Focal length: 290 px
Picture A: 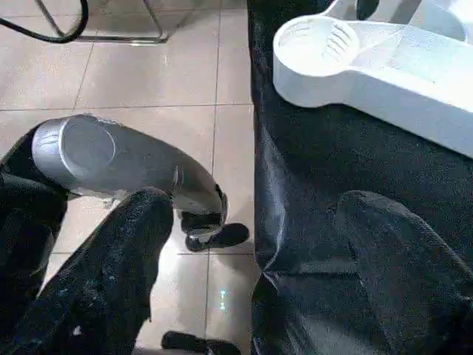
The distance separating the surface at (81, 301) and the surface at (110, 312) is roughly 0.8 centimetres.
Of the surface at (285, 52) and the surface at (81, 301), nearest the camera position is the surface at (81, 301).
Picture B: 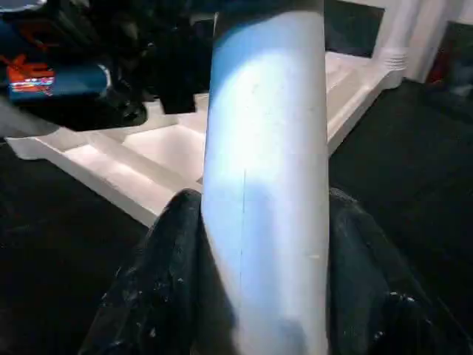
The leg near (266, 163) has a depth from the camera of 8.2 centimetres.
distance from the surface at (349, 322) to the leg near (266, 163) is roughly 4.5 centimetres
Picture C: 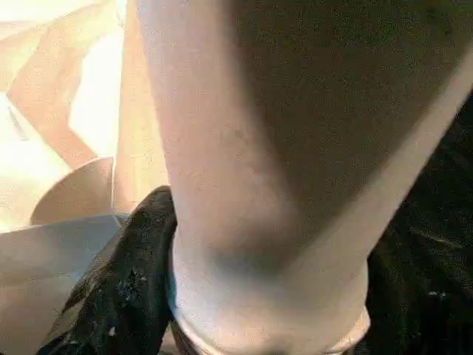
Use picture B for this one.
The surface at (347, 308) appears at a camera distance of 7.3 centimetres.
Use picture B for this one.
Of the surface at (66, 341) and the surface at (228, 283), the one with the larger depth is the surface at (66, 341).
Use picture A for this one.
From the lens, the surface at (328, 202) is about 17.7 centimetres away.
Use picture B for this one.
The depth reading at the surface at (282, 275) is 7.7 centimetres.
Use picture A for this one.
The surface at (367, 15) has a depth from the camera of 22.6 centimetres.
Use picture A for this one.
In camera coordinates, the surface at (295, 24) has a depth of 20.2 centimetres.
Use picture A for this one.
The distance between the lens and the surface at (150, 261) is 8.1 centimetres.
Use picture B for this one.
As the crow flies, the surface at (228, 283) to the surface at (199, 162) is 27.2 centimetres.
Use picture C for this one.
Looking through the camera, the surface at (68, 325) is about 5.5 centimetres away.
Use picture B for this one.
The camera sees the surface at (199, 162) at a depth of 34.4 centimetres.
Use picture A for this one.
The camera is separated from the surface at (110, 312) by 6.1 centimetres.
